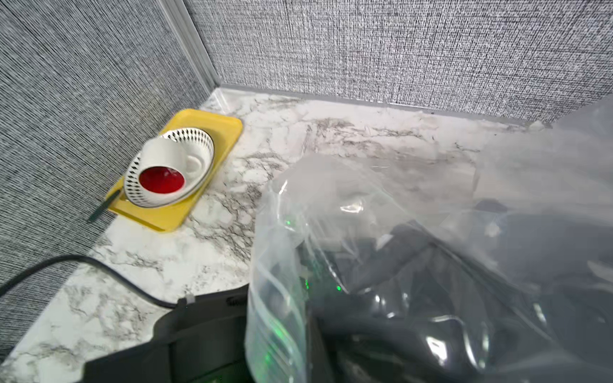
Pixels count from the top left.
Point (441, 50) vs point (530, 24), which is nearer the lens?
point (530, 24)
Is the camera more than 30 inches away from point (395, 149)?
No
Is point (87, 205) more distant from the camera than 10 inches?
Yes
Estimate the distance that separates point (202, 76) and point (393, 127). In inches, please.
22.6
